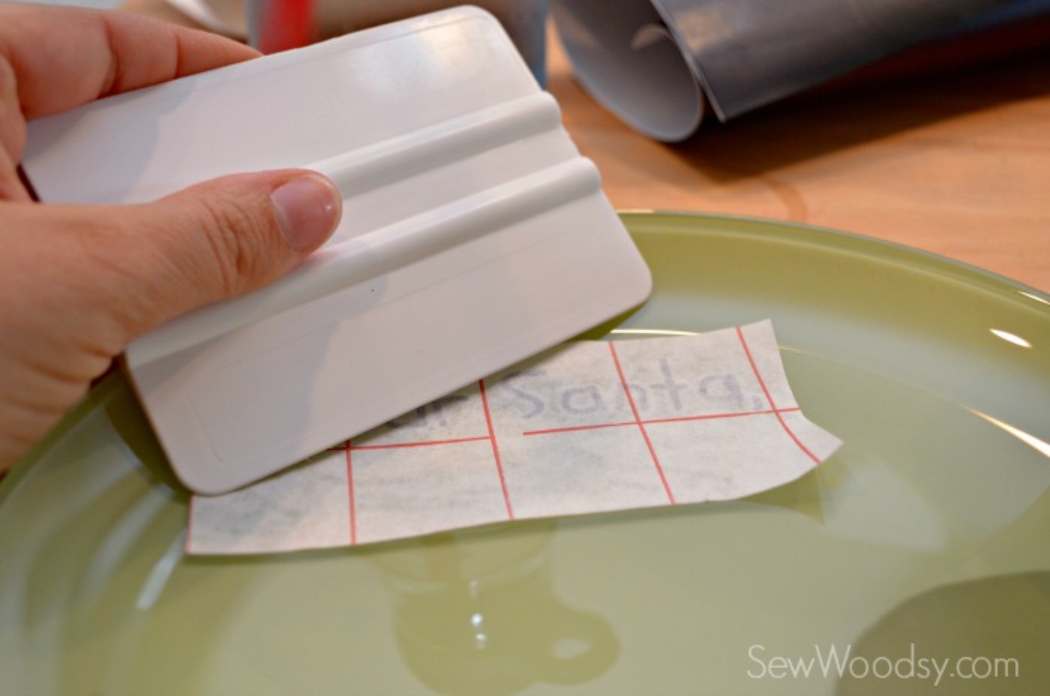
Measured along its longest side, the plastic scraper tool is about 0.10 metres.
